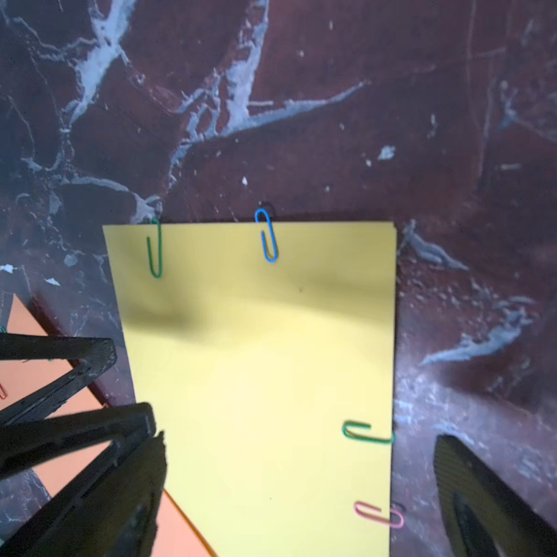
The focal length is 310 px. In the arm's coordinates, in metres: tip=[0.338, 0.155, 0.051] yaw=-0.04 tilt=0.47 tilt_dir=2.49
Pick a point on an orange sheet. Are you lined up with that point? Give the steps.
Orange sheet: pixel (30, 378)
Where the gripper would land: (338, 384)
Offset right in the picture ≈ -0.243 m
Offset up in the picture ≈ -0.054 m
Picture right, in the arm's axes = (cos(yaw), sin(yaw)) = (cos(-0.04), sin(-0.04)) = (0.999, -0.040)
Picture up, in the arm's axes = (-sin(yaw), cos(yaw)) = (0.040, 0.999)
Move = offset right × picture right + offset up × picture up = -0.243 × (0.999, -0.040) + (-0.054) × (0.040, 0.999) = (-0.245, -0.044) m
Goal = tip + move = (0.338, 0.155) + (-0.245, -0.044) = (0.093, 0.111) m
Length of the move = √((-0.245)² + (-0.044)²) = 0.249 m
Lined up (within 0.02 m)? 0.249 ≥ 0.02, so no
